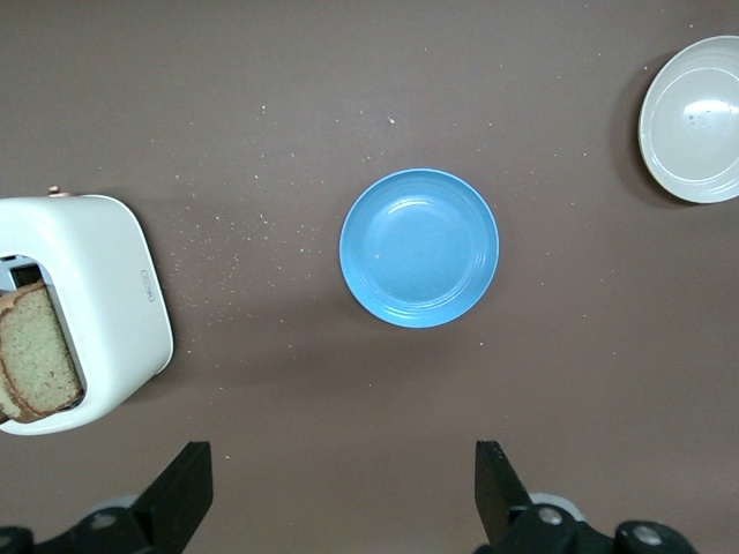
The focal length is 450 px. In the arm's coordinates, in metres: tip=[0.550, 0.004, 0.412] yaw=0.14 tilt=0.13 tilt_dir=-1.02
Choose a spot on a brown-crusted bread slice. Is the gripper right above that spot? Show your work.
Brown-crusted bread slice: pixel (39, 380)
Where the gripper would land: (349, 267)
Offset right in the image ≈ -0.259 m
Offset up in the image ≈ -0.056 m
Image right, in the arm's axes = (cos(yaw), sin(yaw)) = (cos(0.14), sin(0.14)) = (0.990, 0.140)
Image up, in the arm's axes = (-sin(yaw), cos(yaw)) = (-0.140, 0.990)
Move = offset right × image right + offset up × image up = -0.259 × (0.990, 0.140) + (-0.056) × (-0.140, 0.990) = (-0.249, -0.092) m
Goal = tip + move = (0.550, 0.004) + (-0.249, -0.092) = (0.301, -0.088) m
Distance to move = √((-0.249)² + (-0.092)²) = 0.265 m
Lined up (within 0.02 m)? 0.265 ≥ 0.02, so no
